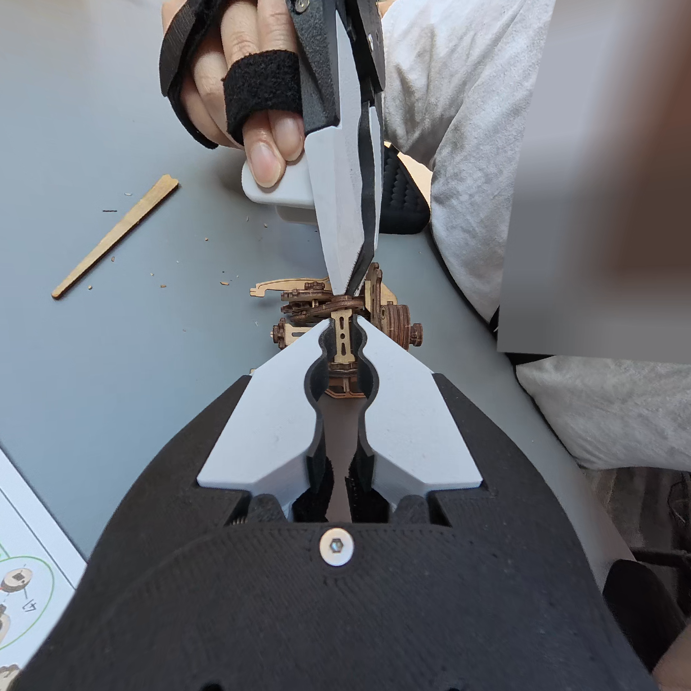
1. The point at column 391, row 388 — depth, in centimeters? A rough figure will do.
I'd estimate 9 cm.
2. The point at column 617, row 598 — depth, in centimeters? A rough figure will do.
Depth: 23 cm.
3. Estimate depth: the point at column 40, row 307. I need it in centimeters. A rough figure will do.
12 cm.
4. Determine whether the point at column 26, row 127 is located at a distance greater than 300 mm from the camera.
nope
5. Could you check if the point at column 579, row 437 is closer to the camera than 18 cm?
nope
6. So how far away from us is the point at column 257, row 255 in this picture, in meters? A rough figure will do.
Around 0.20 m.
